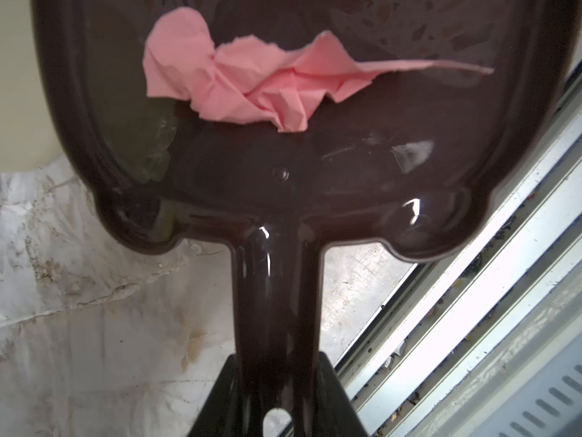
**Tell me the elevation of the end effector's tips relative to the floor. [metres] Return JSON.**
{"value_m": 0.094}

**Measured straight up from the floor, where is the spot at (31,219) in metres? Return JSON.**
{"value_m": 0.000}

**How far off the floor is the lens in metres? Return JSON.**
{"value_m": 0.176}

